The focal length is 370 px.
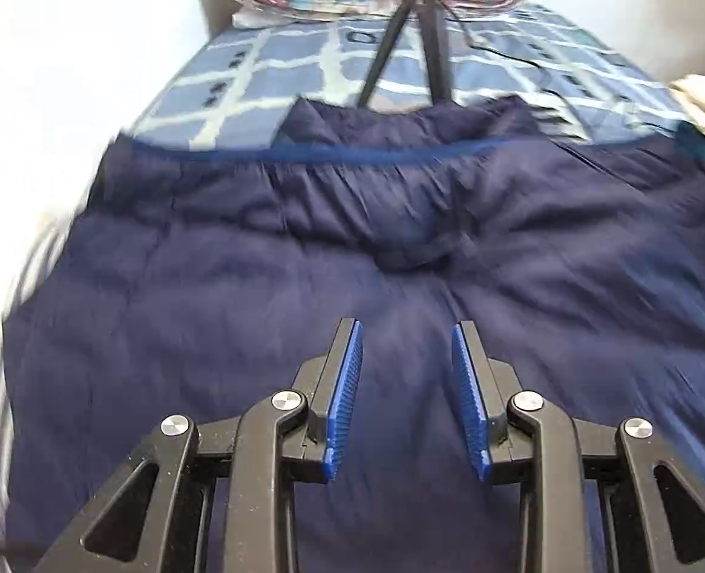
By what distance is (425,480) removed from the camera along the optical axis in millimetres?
155

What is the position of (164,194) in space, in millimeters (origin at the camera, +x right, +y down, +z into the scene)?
(-137, -60, 236)

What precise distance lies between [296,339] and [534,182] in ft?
0.62

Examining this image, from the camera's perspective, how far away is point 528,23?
2.298 ft

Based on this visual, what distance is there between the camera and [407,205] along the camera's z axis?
23.9cm

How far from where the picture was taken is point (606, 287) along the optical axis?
186 mm

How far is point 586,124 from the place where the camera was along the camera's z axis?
38.3cm

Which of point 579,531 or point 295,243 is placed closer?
point 579,531

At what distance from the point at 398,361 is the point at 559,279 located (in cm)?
10.9

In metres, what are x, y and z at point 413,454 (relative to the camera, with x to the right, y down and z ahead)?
(0.026, 0.081, 0.163)

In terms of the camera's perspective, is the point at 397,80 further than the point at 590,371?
Yes

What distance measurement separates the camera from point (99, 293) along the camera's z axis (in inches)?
8.64

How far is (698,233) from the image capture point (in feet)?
0.68

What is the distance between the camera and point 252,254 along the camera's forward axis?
0.772ft

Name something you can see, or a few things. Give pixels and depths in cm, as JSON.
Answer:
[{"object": "tripod", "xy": [434, 43], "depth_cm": 25.4}, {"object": "navy padded jacket", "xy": [402, 240], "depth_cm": 23.7}]

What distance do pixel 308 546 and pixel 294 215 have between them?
0.20 m

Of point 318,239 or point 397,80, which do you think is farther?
point 397,80

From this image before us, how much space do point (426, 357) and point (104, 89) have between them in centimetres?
52.0
